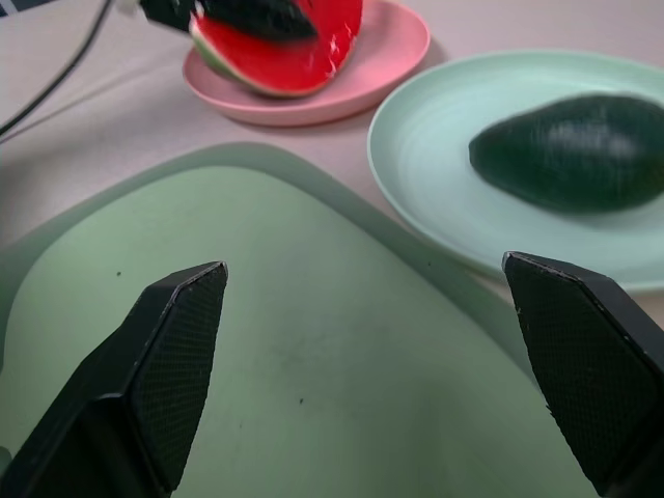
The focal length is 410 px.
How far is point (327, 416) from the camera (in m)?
0.150
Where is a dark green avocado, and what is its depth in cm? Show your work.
Pixel: (582, 155)
Endpoints: (566, 100), (566, 211)
Size in pixels = 211 - 100 = 111 px
Physical size ≈ 4.9 cm
Depth = focal length · physical size / size in pixels = 410 · 4.9 / 111 = 18.1 cm
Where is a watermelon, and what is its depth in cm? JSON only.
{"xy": [296, 67], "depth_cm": 27.8}
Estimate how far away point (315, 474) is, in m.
0.138
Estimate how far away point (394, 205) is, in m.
0.193
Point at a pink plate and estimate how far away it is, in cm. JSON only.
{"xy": [392, 40], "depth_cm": 32.0}
